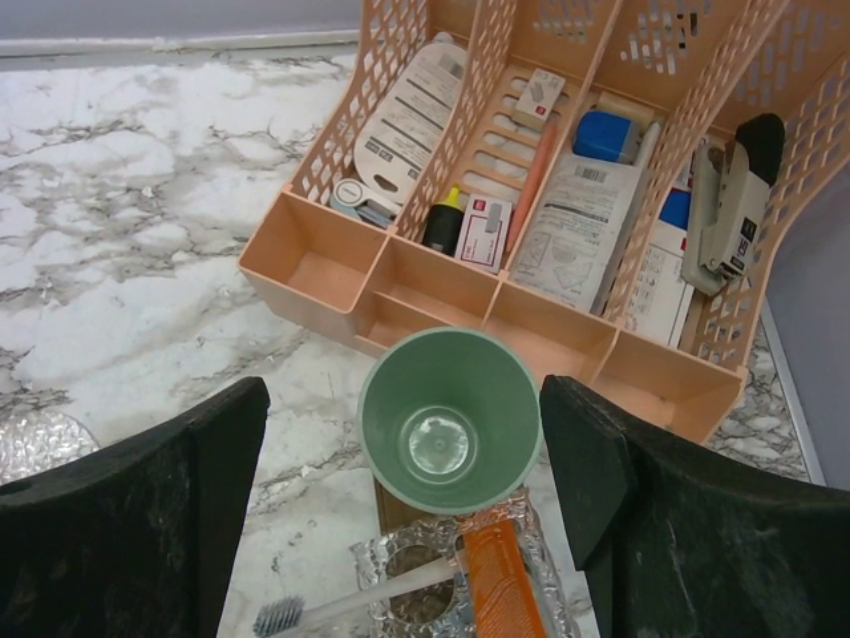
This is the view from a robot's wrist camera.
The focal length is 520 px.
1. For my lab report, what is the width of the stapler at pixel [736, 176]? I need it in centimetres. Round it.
6cm
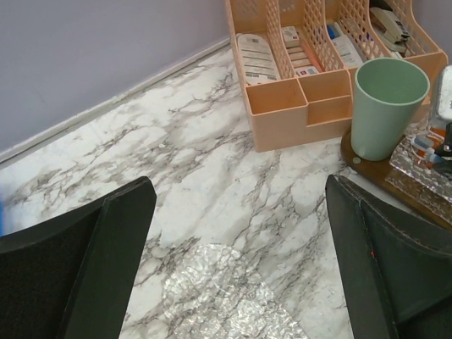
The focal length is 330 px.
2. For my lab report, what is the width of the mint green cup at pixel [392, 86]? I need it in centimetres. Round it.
8cm
